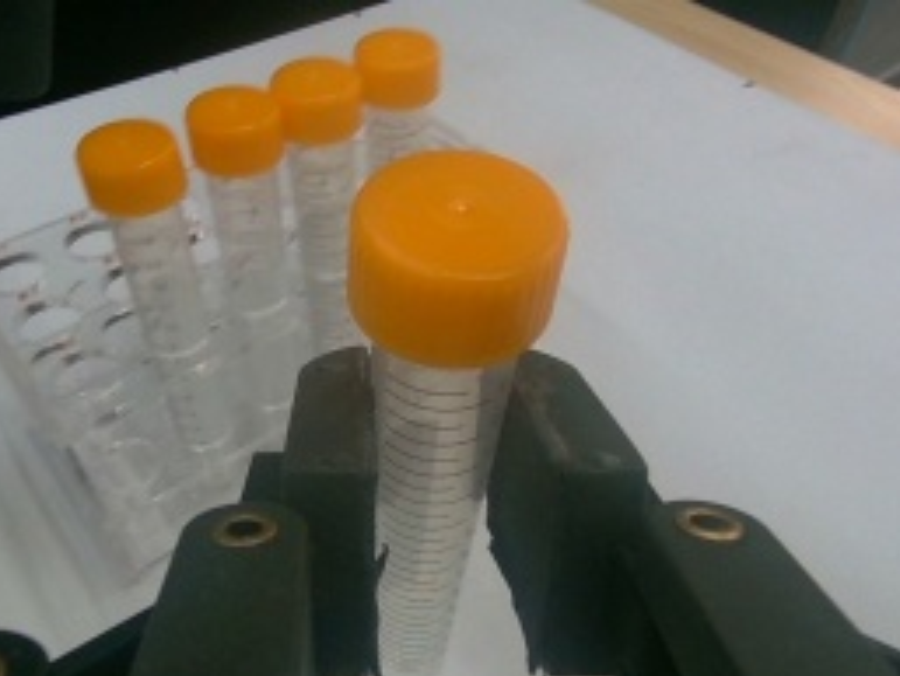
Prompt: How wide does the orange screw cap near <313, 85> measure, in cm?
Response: Around 1.8cm, I'd say.

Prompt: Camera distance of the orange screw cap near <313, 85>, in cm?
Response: Estimated at 16.7cm.

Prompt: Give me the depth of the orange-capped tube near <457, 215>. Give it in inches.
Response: Looks like 2.5in.

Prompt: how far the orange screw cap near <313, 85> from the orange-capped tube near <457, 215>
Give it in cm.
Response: Around 12.0cm, point to point.

